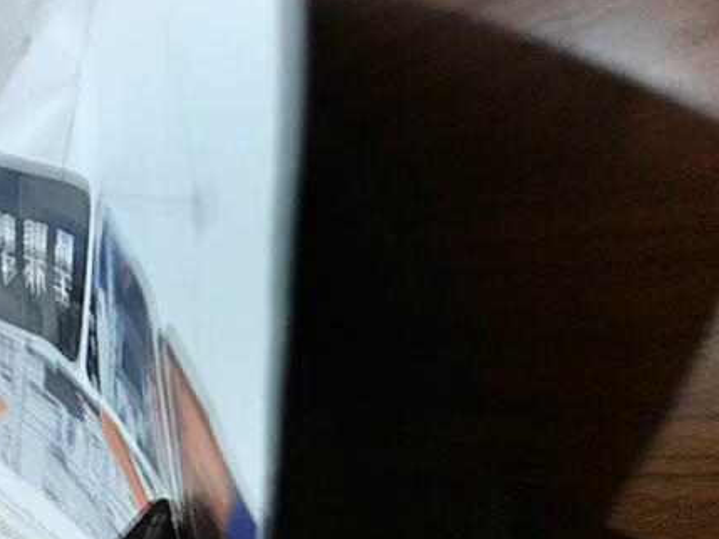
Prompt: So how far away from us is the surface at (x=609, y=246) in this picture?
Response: about 8.8 cm

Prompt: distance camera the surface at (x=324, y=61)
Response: about 12.9 cm

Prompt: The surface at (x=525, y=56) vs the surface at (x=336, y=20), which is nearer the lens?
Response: the surface at (x=525, y=56)

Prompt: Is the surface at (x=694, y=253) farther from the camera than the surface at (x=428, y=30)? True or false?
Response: false

